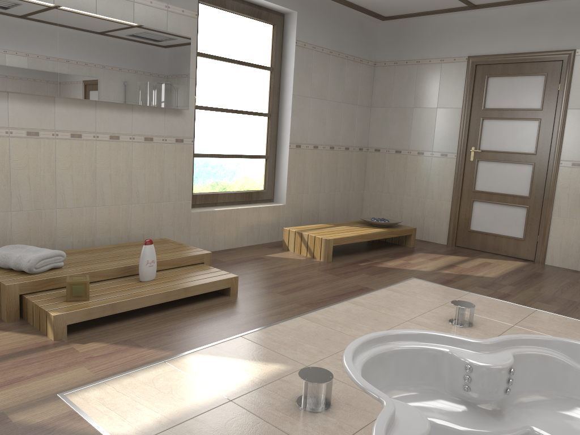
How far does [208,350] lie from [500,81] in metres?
4.40

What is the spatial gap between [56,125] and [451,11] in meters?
4.19

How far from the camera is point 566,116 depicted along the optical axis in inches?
195

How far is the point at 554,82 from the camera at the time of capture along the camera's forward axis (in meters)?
5.01

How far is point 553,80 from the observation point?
501cm

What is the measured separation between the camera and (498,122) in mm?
5417

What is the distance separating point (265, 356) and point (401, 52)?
4673 millimetres

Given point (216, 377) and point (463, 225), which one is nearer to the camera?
point (216, 377)

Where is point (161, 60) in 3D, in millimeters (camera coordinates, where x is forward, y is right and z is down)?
(4013, -1030, -1251)

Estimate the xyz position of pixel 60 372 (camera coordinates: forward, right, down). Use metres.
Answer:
(2.28, -1.04, 0.70)

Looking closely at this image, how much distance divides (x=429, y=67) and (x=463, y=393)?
13.5 ft

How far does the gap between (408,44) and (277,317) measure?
4.21 meters

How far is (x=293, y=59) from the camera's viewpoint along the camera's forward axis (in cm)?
527

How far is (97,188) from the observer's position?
3.86 m

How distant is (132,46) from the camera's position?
3818mm

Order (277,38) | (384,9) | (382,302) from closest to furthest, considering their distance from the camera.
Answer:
(382,302) < (277,38) < (384,9)

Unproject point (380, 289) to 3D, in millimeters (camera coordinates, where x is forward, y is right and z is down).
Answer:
(3901, 706, 561)

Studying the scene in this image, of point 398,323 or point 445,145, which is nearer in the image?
point 398,323

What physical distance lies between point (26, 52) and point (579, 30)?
4.81 m

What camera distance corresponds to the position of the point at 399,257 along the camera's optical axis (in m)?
5.07

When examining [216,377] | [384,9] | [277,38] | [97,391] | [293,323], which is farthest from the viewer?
[384,9]

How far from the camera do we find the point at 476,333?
310cm
